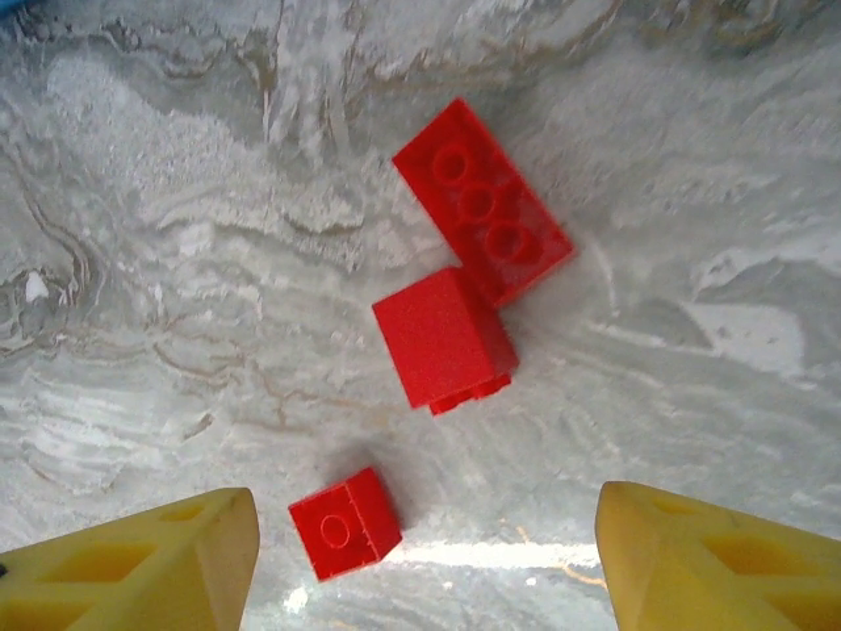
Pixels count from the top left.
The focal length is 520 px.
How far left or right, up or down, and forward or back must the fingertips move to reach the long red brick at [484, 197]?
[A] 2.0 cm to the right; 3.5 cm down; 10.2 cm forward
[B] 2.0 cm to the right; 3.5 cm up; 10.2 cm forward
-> B
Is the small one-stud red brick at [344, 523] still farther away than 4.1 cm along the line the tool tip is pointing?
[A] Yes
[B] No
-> A
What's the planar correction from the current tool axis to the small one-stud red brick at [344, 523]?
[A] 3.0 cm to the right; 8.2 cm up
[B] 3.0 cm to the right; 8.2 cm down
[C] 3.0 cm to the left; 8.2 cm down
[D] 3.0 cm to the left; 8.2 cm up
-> C
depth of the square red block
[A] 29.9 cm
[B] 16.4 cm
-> B
